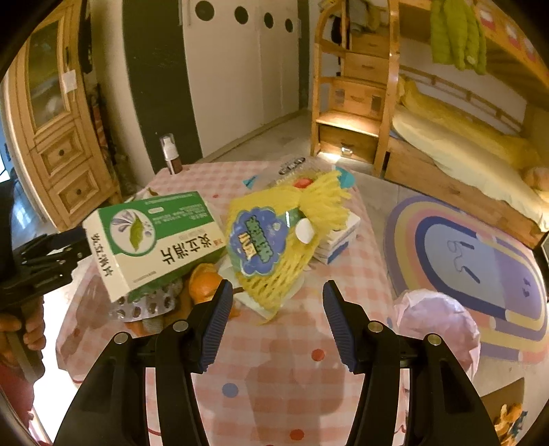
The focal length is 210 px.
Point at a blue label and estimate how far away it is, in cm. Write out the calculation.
Location: (258, 236)
Opposite edges: (250, 275), (264, 207)
Span in the image = √((264 − 250)² + (275 − 207)²) = 69 px
Physical span ≈ 6.3 cm
Distance from the camera = focal length × physical span / span in the image = 210 × 6.3 / 69 = 19.2 cm
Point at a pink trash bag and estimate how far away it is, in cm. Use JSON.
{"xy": [424, 312], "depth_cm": 38.6}
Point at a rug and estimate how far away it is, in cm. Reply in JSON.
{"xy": [437, 248], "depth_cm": 78.1}
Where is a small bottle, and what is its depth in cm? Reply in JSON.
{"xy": [174, 164], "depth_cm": 41.7}
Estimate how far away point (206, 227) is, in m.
0.235
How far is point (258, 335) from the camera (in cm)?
19.2
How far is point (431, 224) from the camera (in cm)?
89.0
